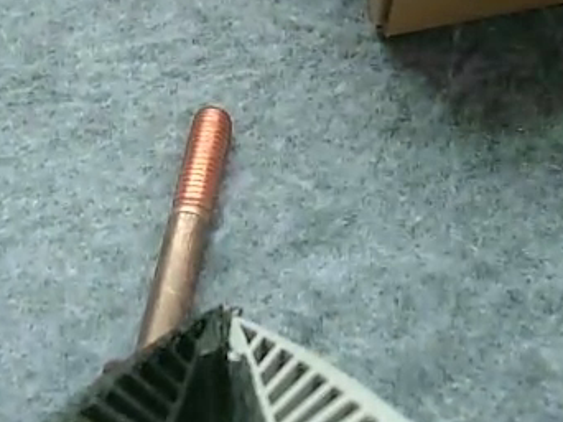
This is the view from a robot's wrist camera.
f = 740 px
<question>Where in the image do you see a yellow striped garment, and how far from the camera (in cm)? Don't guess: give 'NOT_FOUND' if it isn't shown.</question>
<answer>NOT_FOUND</answer>
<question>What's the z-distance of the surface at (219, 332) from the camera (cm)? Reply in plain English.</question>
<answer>That's 12.1 cm.</answer>
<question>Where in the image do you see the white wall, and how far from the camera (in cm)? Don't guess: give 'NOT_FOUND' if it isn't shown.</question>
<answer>NOT_FOUND</answer>
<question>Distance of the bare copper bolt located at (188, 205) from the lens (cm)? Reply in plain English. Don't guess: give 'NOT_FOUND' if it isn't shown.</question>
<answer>About 16.9 cm from the camera.</answer>
